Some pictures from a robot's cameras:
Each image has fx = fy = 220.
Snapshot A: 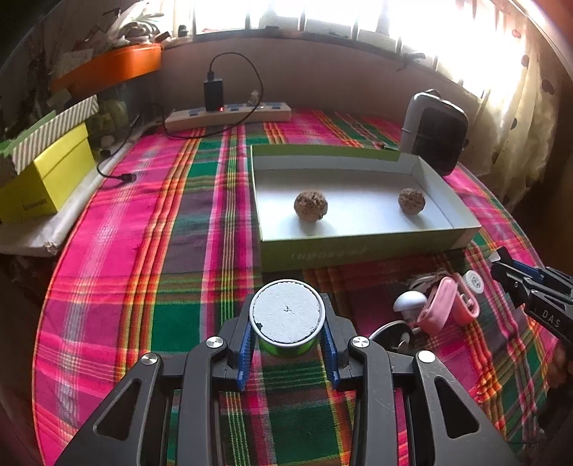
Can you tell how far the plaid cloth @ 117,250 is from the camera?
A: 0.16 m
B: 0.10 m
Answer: A: 0.16 m
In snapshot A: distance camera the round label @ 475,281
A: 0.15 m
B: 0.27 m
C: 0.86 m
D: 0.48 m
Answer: A: 0.15 m
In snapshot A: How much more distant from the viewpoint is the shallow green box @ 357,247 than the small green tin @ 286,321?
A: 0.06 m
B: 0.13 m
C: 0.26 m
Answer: A: 0.06 m
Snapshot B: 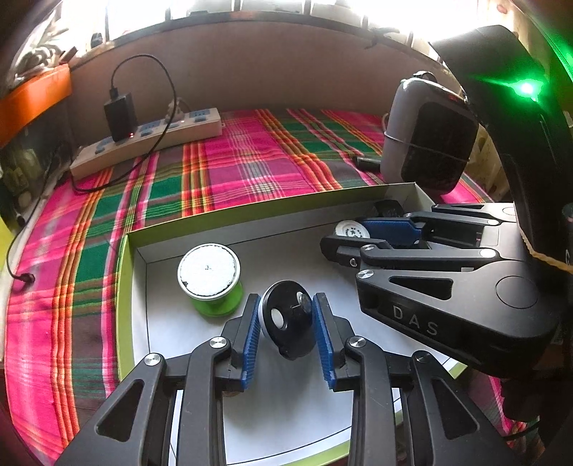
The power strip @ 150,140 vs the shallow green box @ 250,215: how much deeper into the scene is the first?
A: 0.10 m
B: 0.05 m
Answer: A: 0.10 m
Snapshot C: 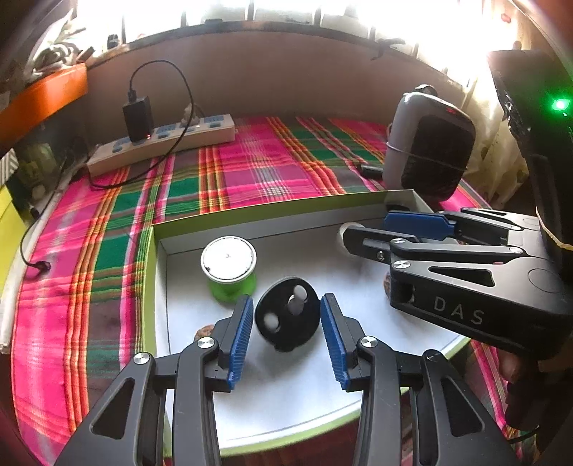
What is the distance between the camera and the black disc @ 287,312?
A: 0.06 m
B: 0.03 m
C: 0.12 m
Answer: C: 0.12 m
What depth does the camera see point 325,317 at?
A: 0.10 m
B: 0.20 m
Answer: A: 0.10 m
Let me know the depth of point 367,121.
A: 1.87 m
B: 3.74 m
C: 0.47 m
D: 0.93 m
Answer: C: 0.47 m
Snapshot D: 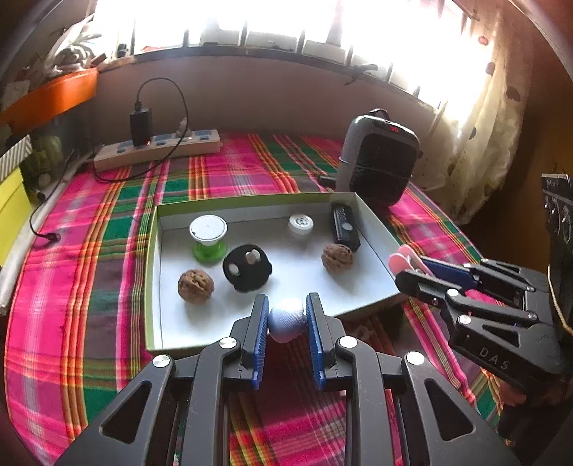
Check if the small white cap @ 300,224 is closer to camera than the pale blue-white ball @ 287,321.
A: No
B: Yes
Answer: A: No
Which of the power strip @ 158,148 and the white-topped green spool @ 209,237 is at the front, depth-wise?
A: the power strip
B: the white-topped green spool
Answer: B: the white-topped green spool
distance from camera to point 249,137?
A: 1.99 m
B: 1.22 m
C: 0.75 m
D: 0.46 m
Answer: D: 0.46 m
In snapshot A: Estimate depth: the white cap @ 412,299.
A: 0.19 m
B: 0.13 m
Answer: B: 0.13 m
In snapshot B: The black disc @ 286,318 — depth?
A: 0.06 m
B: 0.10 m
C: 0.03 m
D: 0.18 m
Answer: B: 0.10 m
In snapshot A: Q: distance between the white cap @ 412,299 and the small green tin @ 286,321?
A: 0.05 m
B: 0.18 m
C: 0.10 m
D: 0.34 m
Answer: C: 0.10 m
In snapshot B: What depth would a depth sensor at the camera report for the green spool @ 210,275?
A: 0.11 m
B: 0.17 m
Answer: A: 0.11 m
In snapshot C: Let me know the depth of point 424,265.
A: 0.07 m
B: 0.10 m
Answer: A: 0.07 m
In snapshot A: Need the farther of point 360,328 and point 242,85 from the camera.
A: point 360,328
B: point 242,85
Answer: B: point 242,85
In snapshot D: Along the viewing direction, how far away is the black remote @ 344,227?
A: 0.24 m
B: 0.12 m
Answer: A: 0.24 m
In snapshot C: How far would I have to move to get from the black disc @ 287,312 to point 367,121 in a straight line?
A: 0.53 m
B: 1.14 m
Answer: A: 0.53 m
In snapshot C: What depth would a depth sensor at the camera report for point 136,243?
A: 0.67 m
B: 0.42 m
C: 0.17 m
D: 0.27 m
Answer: C: 0.17 m
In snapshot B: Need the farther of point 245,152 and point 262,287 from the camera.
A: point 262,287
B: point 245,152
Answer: B: point 245,152
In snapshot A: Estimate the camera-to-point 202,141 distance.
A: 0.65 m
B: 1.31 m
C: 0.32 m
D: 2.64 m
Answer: C: 0.32 m
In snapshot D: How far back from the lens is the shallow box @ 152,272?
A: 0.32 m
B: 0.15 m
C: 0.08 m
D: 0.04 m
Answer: B: 0.15 m
